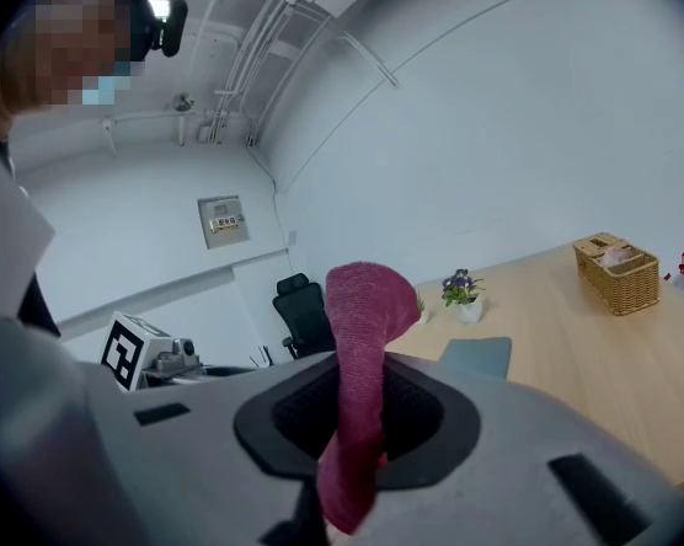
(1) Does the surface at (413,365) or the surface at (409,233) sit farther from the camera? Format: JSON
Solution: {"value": "surface at (409,233)"}
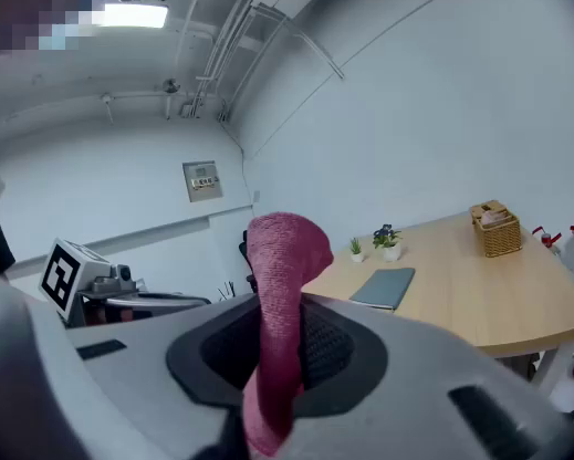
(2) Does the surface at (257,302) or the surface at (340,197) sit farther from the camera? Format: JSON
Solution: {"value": "surface at (340,197)"}
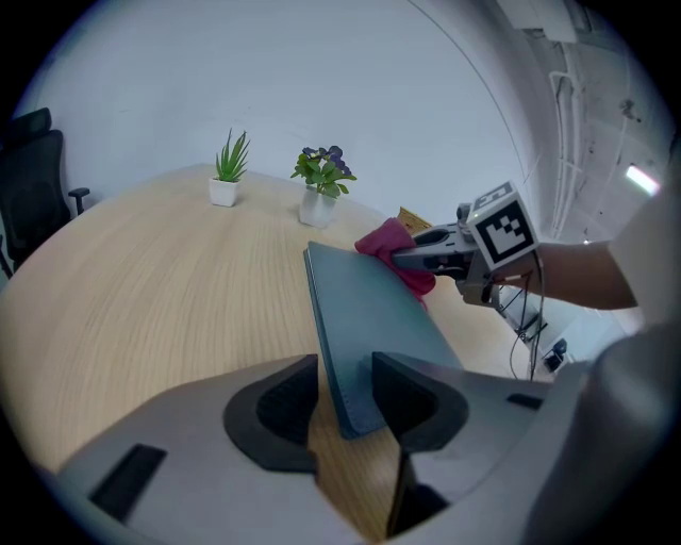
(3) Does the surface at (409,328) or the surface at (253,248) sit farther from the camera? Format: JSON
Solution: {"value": "surface at (253,248)"}
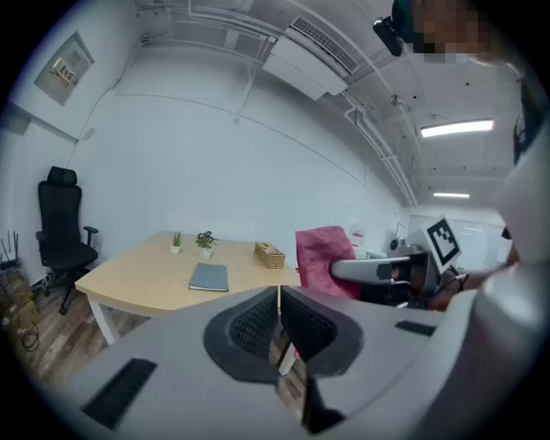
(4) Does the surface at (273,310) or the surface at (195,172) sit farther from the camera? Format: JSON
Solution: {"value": "surface at (195,172)"}
